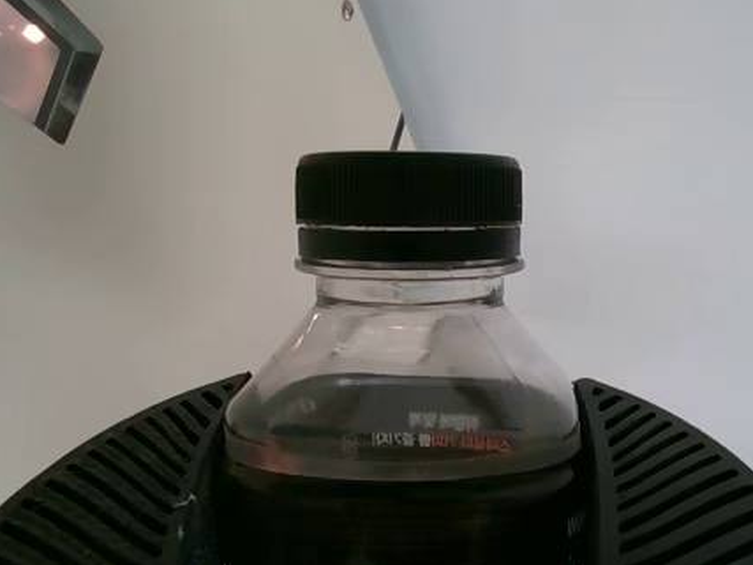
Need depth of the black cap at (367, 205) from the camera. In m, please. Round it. 0.10 m
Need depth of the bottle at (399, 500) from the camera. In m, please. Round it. 0.09 m
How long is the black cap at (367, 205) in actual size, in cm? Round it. 3 cm
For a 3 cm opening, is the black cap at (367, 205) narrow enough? yes
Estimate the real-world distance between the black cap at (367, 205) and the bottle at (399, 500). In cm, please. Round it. 4 cm
